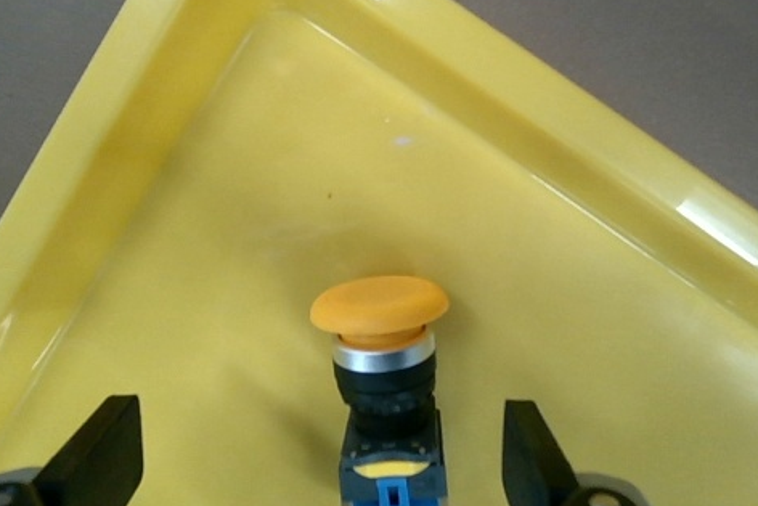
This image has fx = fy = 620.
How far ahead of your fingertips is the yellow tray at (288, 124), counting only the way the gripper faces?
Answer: Looks like 0.04 m.
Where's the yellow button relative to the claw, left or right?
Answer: My answer: right.
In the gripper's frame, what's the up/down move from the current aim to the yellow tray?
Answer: Estimate: 0.08 m up.
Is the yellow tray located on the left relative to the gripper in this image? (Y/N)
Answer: Y
